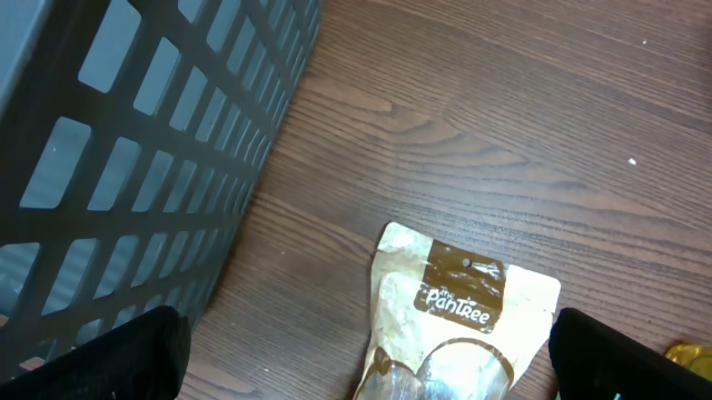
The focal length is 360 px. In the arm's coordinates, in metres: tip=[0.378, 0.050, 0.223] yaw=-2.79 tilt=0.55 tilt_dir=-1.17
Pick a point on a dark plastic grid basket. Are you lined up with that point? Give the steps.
Dark plastic grid basket: at (112, 167)
Spot straight below the gripper: (364, 263)
Gap right in the picture ≈ -0.088 m
Gap up in the picture ≈ 0.048 m
Picture right, in the arm's axes = (cos(yaw), sin(yaw)) = (cos(-2.79), sin(-2.79)) = (-0.939, -0.344)
Picture up, in the arm's axes = (-sin(yaw), cos(yaw)) = (0.344, -0.939)
Move = gap right × picture right + gap up × picture up = -0.088 × (-0.939, -0.344) + 0.048 × (0.344, -0.939) = (0.099, -0.015) m
Goal = tip + move = (0.378, 0.050) + (0.099, -0.015) = (0.477, 0.035) m
Length of the move = √(0.099² + (-0.015)²) = 0.100 m
Lined up (within 0.02 m)? 0.100 ≥ 0.02, so no
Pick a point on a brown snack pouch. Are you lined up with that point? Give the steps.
Brown snack pouch: at (467, 300)
Spot straight below the gripper: (364, 263)
Gap right in the picture ≈ 0.086 m
Gap up in the picture ≈ -0.028 m
Picture right, in the arm's axes = (cos(yaw), sin(yaw)) = (cos(-2.79), sin(-2.79)) = (-0.939, -0.344)
Picture up, in the arm's axes = (-sin(yaw), cos(yaw)) = (0.344, -0.939)
Move = gap right × picture right + gap up × picture up = 0.086 × (-0.939, -0.344) + (-0.028) × (0.344, -0.939) = (-0.090, -0.003) m
Goal = tip + move = (0.378, 0.050) + (-0.090, -0.003) = (0.288, 0.047) m
Length of the move = √((-0.090)² + (-0.003)²) = 0.090 m
Lined up (within 0.02 m)? 0.090 ≥ 0.02, so no
